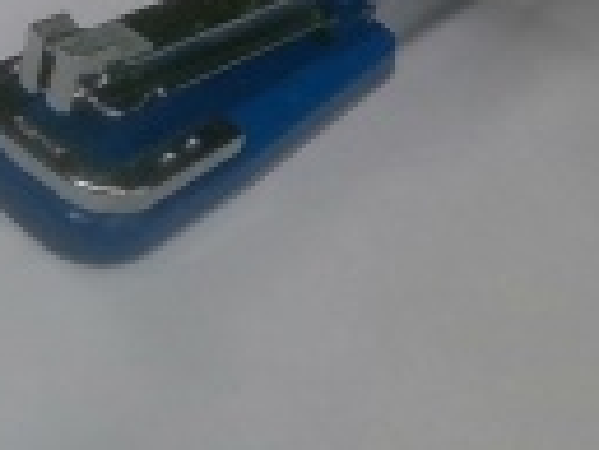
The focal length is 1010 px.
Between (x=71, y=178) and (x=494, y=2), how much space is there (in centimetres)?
19.7

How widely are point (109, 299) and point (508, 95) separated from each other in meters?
0.154

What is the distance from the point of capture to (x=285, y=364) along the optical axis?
209mm

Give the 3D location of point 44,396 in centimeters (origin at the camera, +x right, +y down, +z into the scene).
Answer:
(-4.7, 3.2, 18.4)

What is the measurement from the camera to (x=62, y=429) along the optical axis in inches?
7.11

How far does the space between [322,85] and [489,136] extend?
0.170ft

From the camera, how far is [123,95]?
215mm

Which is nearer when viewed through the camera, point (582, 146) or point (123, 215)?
point (123, 215)

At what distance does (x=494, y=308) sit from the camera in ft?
0.789

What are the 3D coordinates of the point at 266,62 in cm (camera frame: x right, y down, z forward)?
(-0.9, -4.1, 25.7)

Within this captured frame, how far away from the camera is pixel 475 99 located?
0.306 metres

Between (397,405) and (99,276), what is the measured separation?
6.5cm

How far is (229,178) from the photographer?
0.237m

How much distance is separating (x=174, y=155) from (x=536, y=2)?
188 mm

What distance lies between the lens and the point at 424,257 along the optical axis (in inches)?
9.72

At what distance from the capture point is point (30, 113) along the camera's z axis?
21.6 centimetres

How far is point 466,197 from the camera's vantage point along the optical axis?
0.269 meters

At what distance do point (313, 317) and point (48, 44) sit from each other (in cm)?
8.0

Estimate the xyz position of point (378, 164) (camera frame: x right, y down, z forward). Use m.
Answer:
(0.019, -0.016, 0.268)
